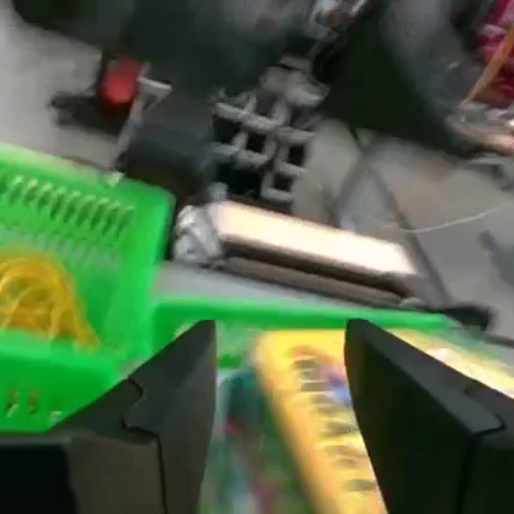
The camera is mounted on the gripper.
<question>Please say distance from gripper finger tip until the blurred box at (311, 407).
A: 2.6 centimeters B: 5.3 centimeters</question>
<answer>B</answer>
